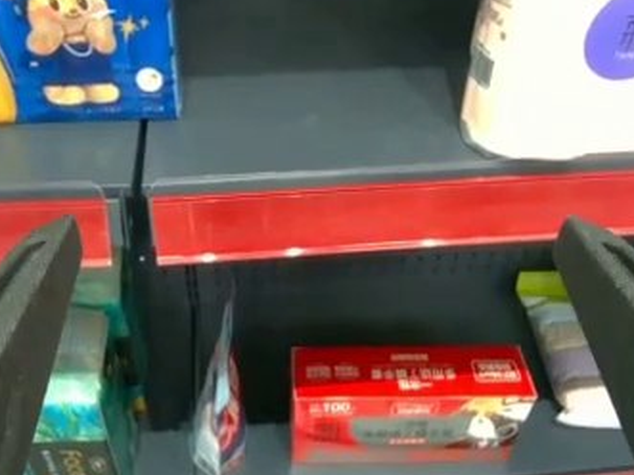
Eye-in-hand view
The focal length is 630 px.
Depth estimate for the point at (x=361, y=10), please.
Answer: ~0.559 metres
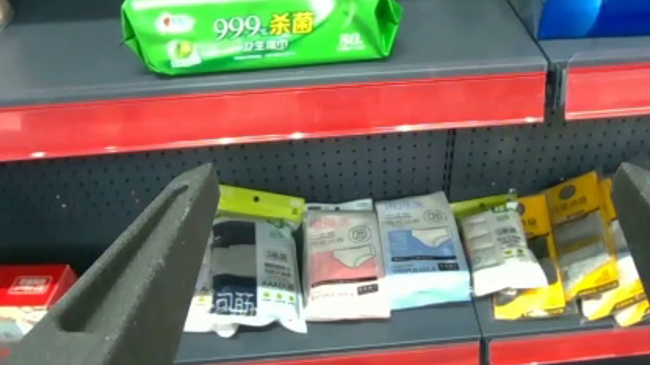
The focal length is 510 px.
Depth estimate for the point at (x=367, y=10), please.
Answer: ~0.375 metres
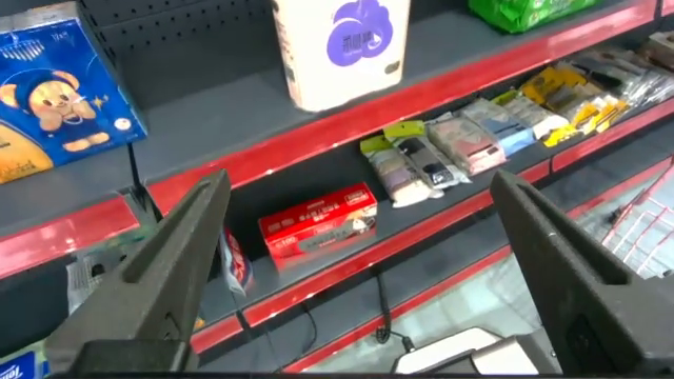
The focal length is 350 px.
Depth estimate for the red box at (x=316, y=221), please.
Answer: ~0.684 metres
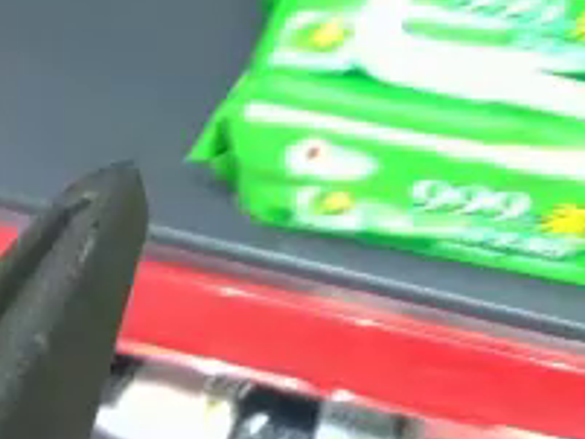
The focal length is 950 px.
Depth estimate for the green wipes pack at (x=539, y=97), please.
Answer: ~0.266 metres
